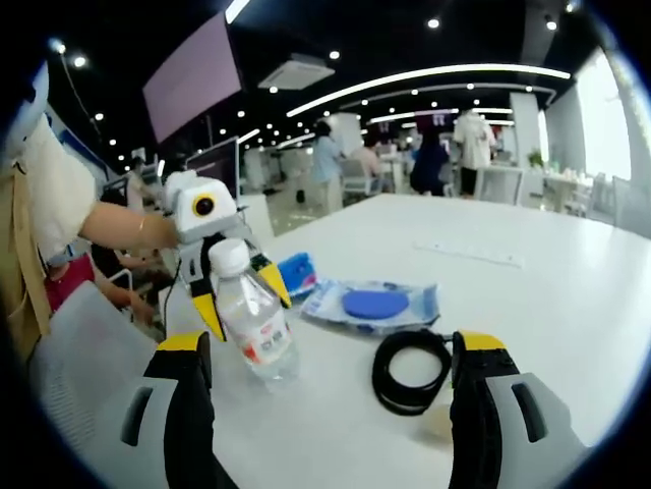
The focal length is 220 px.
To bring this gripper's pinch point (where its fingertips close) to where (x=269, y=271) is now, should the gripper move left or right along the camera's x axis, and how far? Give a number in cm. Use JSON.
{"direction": "left", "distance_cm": 7.3}

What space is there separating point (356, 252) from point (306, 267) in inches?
7.16

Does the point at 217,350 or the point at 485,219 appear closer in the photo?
the point at 217,350

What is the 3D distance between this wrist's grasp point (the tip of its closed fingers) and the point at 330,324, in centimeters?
20.4

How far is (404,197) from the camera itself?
1087 mm

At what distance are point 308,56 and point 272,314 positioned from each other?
11.231ft

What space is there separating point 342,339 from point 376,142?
3547 mm

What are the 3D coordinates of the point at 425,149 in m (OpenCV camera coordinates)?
(1.105, -1.051, 2.170)

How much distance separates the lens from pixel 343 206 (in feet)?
11.16

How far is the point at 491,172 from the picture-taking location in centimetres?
117.0

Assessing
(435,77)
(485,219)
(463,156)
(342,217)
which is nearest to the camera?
(485,219)

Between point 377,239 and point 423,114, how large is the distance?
293.9 centimetres

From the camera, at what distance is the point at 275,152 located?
16.911 ft

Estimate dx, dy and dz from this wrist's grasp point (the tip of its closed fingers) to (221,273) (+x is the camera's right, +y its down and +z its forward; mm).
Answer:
(-96, -29, 25)

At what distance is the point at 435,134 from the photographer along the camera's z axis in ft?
7.09

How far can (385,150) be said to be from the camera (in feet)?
10.78

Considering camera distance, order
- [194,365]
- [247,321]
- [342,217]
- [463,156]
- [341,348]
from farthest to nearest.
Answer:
[463,156], [342,217], [341,348], [247,321], [194,365]

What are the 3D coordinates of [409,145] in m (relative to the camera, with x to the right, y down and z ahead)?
(2.123, -2.542, 5.119)

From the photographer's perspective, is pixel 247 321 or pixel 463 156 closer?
pixel 247 321

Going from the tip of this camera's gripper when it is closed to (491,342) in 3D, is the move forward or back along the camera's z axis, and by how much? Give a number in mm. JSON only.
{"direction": "back", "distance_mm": 52}

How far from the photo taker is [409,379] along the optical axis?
7.85 inches

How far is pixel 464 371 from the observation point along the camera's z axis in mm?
65

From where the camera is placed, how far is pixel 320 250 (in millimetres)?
597

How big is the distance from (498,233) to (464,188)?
2.04 m

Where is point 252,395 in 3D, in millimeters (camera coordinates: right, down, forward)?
(-94, 190, 201)

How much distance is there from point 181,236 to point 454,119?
11.076 feet

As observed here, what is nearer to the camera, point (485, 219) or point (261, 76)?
point (485, 219)
